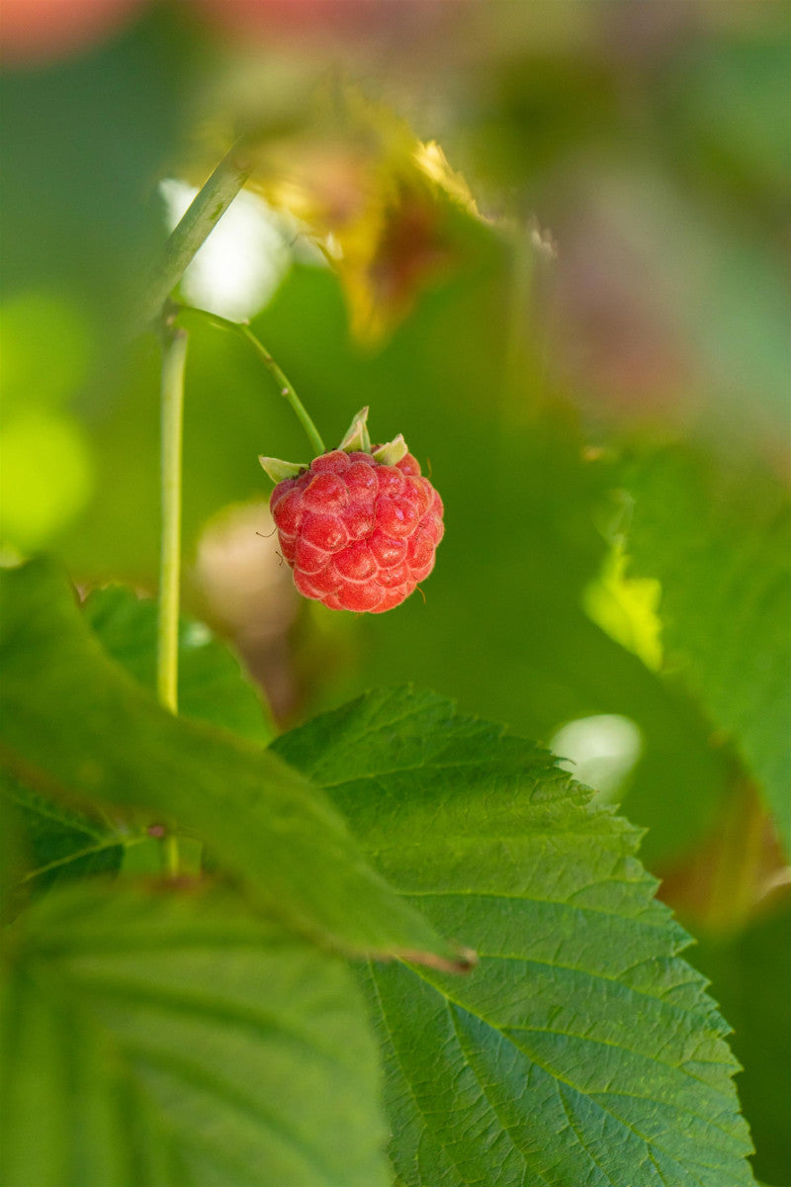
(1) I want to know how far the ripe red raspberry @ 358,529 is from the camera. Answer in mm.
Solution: ~185 millimeters
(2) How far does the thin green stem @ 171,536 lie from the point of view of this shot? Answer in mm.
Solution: ~181 millimeters
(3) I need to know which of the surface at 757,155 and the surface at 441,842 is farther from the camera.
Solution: the surface at 441,842
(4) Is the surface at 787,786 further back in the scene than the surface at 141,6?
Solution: yep
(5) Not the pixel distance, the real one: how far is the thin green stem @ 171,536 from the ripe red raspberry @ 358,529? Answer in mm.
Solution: ~20 millimeters
